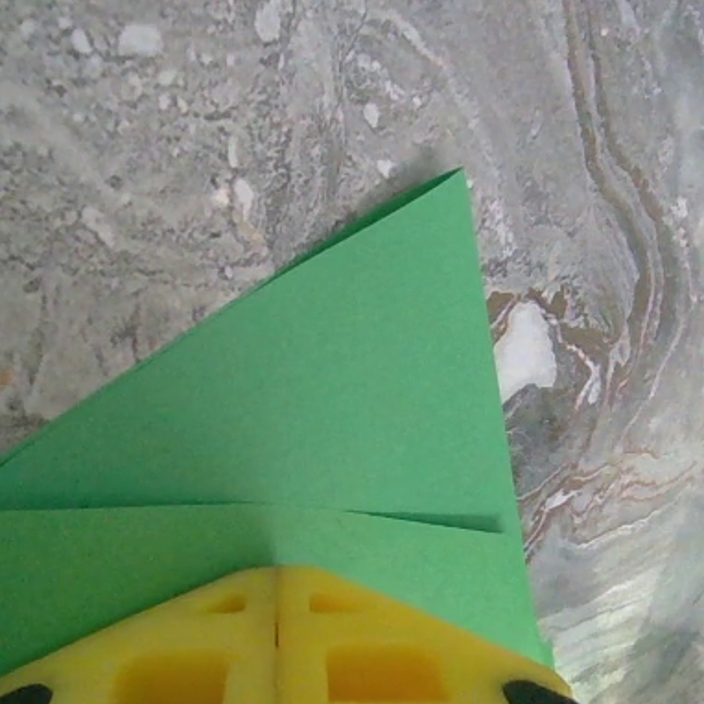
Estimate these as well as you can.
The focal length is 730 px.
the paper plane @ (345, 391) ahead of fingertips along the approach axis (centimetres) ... 1.0
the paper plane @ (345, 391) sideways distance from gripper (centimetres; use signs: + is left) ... -0.9
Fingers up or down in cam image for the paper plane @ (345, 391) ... up
